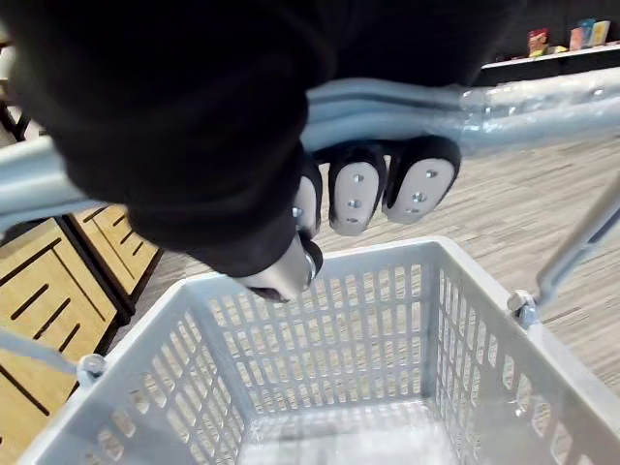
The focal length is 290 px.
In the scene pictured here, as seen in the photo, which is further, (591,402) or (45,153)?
(591,402)

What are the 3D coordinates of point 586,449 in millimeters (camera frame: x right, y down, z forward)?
(105, 76, 104)

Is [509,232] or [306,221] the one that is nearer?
[306,221]

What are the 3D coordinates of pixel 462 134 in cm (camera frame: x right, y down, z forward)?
(4.0, -2.7, 7.3)

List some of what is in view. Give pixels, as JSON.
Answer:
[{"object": "grey mesh basket", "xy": [325, 311]}]

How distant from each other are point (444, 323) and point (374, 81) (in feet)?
0.796

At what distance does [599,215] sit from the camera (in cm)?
10.0

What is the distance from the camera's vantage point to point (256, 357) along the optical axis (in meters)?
0.320

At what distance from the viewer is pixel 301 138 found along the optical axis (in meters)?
0.075

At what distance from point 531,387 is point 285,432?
273 millimetres

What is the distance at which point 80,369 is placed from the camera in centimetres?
19.5

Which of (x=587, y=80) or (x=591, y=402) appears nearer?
(x=587, y=80)

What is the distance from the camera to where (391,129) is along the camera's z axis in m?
0.074

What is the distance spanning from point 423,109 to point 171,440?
0.277 metres

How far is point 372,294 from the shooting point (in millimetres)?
288

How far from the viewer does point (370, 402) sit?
1.095 ft

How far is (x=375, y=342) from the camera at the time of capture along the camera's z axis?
0.310 metres

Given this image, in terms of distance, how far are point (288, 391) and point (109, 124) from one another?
350 mm
